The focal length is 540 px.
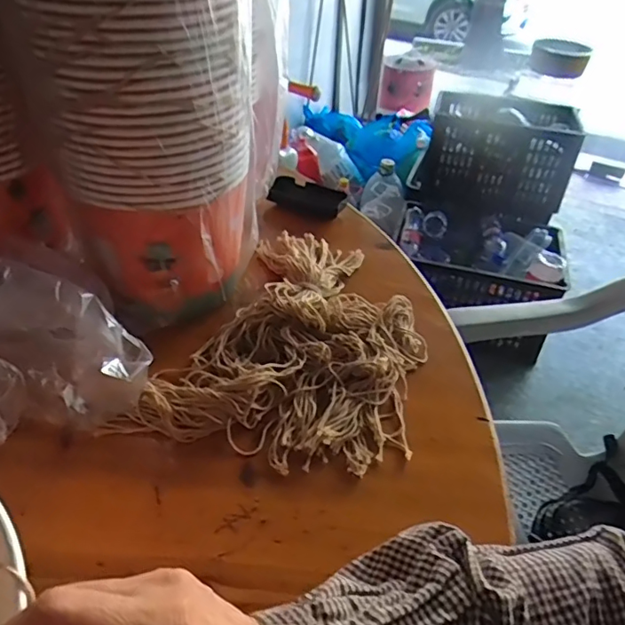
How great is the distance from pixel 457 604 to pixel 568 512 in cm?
63.4

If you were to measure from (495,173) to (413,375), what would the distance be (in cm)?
140.0

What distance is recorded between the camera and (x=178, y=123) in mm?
391

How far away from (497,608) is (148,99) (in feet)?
1.23

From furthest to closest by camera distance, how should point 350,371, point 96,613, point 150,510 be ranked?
1. point 350,371
2. point 150,510
3. point 96,613

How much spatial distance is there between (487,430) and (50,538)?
13.27 inches

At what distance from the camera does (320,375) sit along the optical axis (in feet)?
1.51

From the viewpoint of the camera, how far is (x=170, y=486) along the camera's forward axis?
1.275ft

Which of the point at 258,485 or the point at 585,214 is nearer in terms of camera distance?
the point at 258,485

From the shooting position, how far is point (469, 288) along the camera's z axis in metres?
1.55

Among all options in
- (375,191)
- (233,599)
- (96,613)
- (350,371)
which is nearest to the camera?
(96,613)

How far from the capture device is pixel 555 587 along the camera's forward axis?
11.11 inches

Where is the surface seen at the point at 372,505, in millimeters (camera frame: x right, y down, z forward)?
(43, 139, 385)

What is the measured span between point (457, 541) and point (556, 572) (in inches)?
2.08

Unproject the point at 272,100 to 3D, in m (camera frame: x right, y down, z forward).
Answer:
(-0.043, -0.230, 0.583)

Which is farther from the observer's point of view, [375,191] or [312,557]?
[375,191]

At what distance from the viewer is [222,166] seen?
0.44m

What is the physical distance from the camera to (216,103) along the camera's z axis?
39.9cm

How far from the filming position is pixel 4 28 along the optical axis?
1.234 feet

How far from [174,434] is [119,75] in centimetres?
26.1

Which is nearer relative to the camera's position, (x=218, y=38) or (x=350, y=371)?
(x=218, y=38)

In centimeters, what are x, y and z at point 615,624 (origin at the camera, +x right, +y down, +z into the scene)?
(15.4, 15.9, 27.3)

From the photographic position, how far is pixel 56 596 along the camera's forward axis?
185mm
